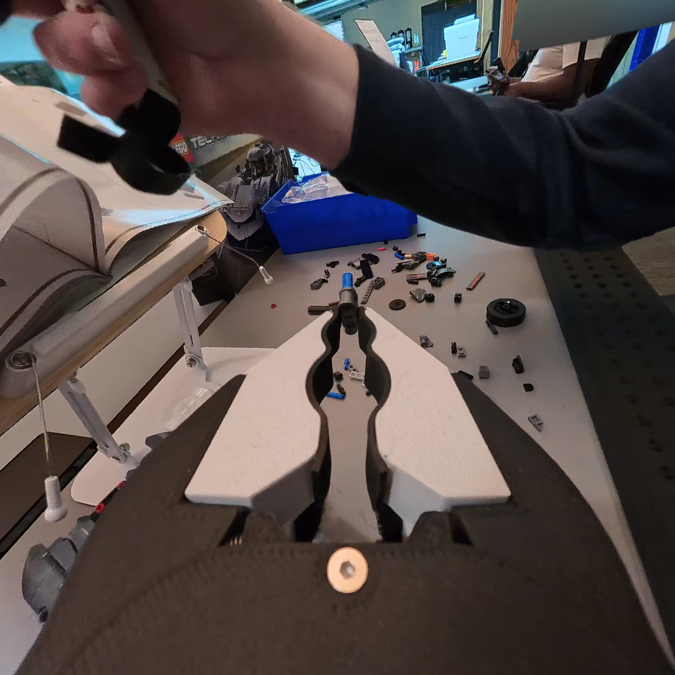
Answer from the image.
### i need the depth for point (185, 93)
About 0.193 m from the camera.

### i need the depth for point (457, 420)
About 0.078 m from the camera.

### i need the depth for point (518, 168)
About 0.254 m from the camera.

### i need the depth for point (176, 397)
About 0.405 m from the camera.

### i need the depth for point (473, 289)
About 0.456 m from the camera.

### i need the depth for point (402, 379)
About 0.092 m from the camera.

